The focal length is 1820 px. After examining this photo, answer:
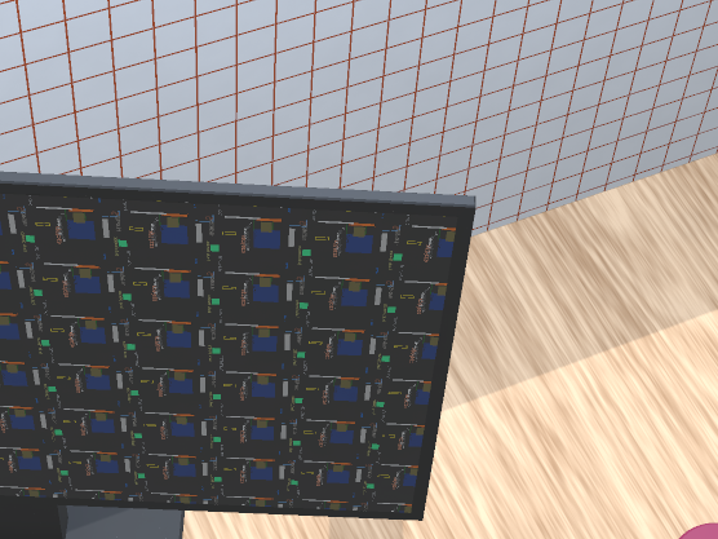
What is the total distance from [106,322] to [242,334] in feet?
0.26

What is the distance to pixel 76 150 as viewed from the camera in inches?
56.07

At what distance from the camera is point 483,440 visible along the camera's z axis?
54.52 inches

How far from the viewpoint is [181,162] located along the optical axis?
149.1 cm

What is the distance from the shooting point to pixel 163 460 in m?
1.18

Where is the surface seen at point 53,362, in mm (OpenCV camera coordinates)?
(-182, 56, 1091)

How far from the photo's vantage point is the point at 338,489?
3.953 feet

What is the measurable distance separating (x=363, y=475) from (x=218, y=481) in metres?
0.10

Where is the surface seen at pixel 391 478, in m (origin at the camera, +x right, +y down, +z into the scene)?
(0.022, 0.137, 1.193)

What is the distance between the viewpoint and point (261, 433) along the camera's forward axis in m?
1.15

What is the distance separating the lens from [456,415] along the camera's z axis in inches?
54.98

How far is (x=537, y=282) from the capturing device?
1.48 metres

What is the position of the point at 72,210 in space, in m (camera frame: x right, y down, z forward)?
(-0.152, -0.032, 0.973)

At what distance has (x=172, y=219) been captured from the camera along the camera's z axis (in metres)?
0.98

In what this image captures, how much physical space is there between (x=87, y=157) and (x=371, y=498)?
15.58 inches
